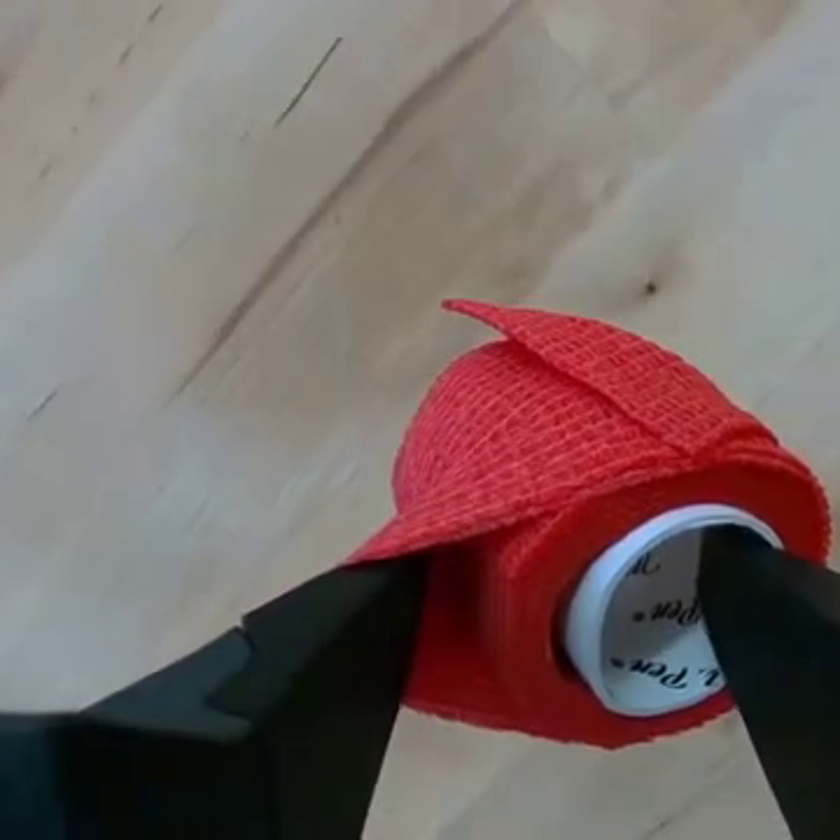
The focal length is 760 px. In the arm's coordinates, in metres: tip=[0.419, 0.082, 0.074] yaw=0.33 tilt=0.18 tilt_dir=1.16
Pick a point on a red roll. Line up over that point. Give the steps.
Red roll: at (575, 435)
Where the gripper would land: (548, 557)
Offset right in the picture ≈ 0.001 m
Offset up in the picture ≈ 0.020 m
Picture right, in the arm's axes = (cos(yaw), sin(yaw)) = (cos(0.33), sin(0.33)) = (0.946, 0.324)
Picture up, in the arm's axes = (-sin(yaw), cos(yaw)) = (-0.324, 0.946)
Move = offset right × picture right + offset up × picture up = 0.001 × (0.946, 0.324) + 0.020 × (-0.324, 0.946) = (-0.006, 0.019) m
Goal = tip + move = (0.419, 0.082) + (-0.006, 0.019) = (0.413, 0.101) m
Distance to move = √((-0.006)² + 0.019²) = 0.01992 m
Already lined up (within 0.02 m)? 0.01992 < 0.02, so yes
